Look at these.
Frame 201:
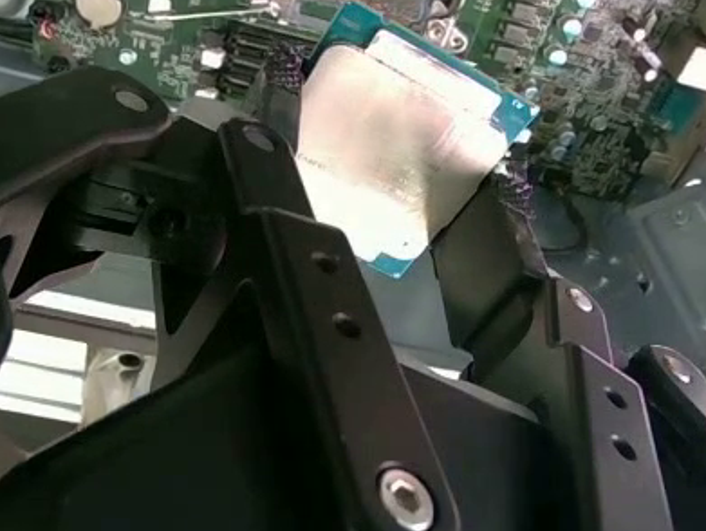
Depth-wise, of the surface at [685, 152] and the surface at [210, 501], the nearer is the surface at [210, 501].
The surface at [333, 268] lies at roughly 0.089 m from the camera.
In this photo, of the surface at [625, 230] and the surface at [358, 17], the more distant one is the surface at [625, 230].
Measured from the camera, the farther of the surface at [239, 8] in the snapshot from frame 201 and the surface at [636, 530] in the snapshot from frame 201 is the surface at [239, 8] in the snapshot from frame 201.
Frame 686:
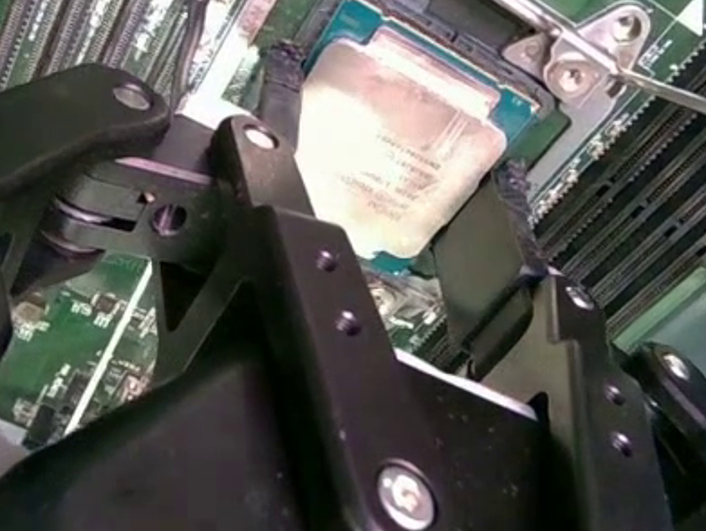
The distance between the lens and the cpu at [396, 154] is 0.143 m.
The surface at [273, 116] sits 0.120 m from the camera.
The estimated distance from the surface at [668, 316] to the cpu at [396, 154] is 0.088 m.
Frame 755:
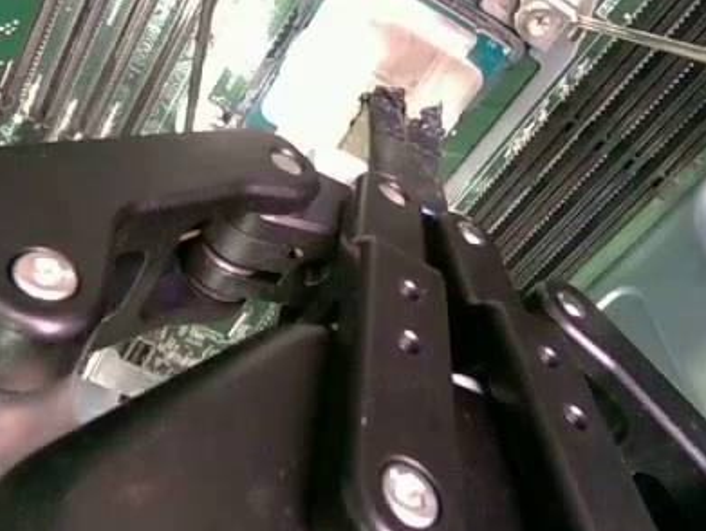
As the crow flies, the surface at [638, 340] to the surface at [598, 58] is 0.075 m.
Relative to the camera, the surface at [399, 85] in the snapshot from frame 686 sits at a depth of 0.134 m.
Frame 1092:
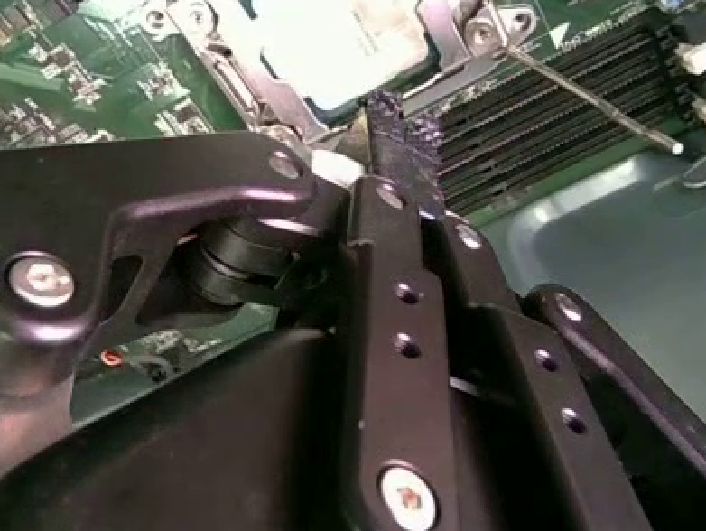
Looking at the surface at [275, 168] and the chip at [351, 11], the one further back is the chip at [351, 11].
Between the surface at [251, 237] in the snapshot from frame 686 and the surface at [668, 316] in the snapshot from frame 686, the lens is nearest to the surface at [251, 237] in the snapshot from frame 686.
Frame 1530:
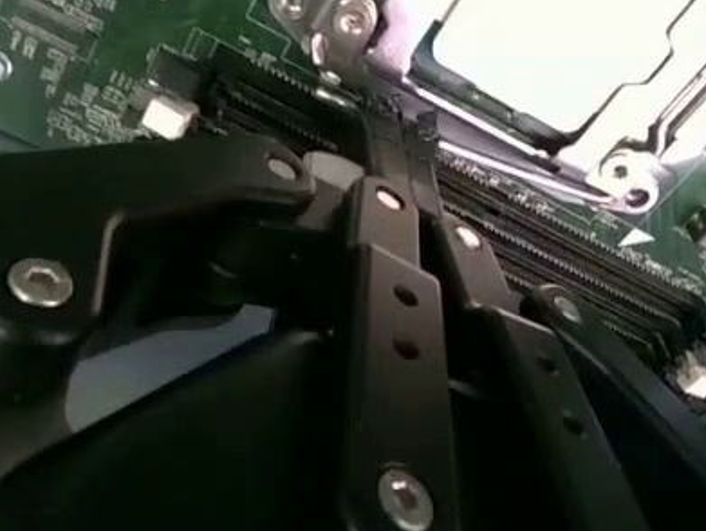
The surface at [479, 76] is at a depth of 0.147 m.
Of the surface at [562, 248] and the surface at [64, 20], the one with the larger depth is the surface at [562, 248].
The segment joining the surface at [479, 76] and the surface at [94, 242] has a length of 0.094 m.
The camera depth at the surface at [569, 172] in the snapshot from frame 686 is 0.157 m.
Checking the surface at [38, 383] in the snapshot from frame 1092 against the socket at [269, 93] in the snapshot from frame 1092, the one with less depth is the surface at [38, 383] in the snapshot from frame 1092.
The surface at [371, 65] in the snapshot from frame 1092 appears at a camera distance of 0.209 m.
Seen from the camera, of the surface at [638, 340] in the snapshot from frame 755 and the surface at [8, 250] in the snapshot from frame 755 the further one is the surface at [638, 340] in the snapshot from frame 755.
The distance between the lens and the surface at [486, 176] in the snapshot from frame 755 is 0.191 m.
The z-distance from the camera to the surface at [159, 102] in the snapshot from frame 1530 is 0.141 m.
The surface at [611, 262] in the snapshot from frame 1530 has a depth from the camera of 0.183 m.
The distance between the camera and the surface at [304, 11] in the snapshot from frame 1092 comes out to 0.198 m.
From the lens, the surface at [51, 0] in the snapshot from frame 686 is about 0.132 m away.
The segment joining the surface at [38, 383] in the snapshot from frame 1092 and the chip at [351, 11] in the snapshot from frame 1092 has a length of 0.156 m.
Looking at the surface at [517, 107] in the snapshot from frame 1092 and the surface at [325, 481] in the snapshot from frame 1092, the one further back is the surface at [517, 107] in the snapshot from frame 1092.
